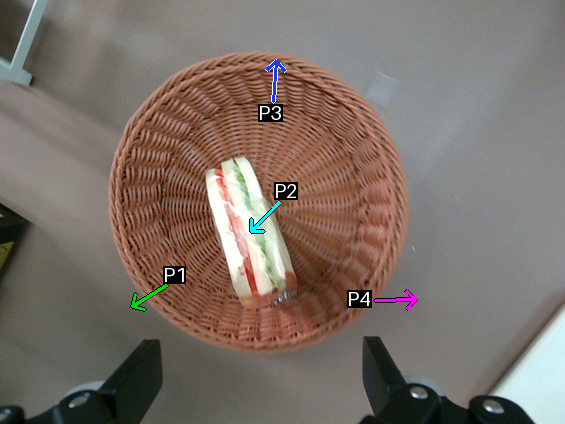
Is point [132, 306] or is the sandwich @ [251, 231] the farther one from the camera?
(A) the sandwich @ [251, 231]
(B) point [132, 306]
(B)
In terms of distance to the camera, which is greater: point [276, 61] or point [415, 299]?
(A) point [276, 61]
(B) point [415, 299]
(B)
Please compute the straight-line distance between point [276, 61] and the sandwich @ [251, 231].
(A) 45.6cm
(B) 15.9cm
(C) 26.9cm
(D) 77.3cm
(B)
